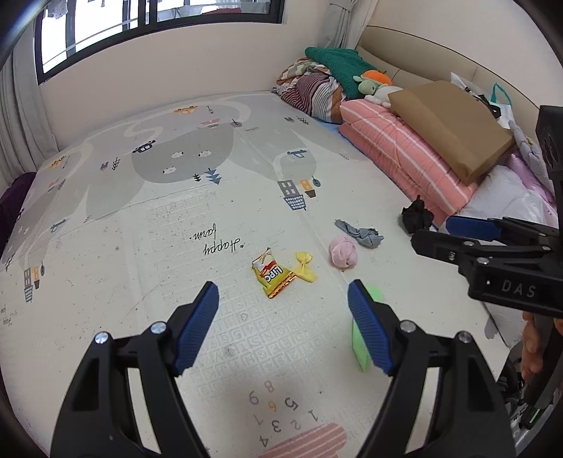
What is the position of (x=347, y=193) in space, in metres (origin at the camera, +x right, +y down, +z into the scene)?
(0.183, -0.100, 0.589)

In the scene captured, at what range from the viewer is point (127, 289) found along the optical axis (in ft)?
1.110

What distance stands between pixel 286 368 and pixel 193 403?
17.7cm

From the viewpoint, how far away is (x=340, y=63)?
0.808 meters

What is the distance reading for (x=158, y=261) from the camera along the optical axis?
0.386 meters

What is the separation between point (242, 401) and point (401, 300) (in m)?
0.383

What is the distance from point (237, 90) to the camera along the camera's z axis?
42.61 inches

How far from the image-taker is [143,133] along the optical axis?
2.396ft

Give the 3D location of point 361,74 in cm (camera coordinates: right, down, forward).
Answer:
(37.0, -72.8, 77.6)

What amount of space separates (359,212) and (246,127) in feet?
1.822

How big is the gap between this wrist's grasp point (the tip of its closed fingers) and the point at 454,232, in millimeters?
165

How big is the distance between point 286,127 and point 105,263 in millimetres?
797

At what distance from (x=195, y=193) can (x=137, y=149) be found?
43.3 cm

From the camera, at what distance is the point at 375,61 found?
3.146ft

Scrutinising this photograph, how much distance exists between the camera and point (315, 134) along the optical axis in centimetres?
80.7

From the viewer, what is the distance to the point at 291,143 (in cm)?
73.3

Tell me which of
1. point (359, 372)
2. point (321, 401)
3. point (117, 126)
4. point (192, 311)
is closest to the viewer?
point (192, 311)

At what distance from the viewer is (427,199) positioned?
56.9cm

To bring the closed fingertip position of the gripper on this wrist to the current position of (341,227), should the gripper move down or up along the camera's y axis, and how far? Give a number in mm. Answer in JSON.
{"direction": "up", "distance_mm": 39}

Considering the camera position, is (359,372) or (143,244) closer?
(359,372)

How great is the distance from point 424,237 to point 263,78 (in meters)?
1.347

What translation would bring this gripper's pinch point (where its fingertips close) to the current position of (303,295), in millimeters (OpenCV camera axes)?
(39, 92, 272)

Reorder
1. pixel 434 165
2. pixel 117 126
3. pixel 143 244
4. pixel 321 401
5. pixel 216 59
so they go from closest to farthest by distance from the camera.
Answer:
1. pixel 321 401
2. pixel 143 244
3. pixel 434 165
4. pixel 117 126
5. pixel 216 59

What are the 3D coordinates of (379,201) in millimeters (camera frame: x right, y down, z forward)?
(287, -83, 595)

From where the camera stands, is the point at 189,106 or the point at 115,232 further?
the point at 189,106

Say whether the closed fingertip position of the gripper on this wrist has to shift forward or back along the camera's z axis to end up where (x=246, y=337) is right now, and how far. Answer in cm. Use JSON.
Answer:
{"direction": "forward", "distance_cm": 20.8}

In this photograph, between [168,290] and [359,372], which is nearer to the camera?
[359,372]
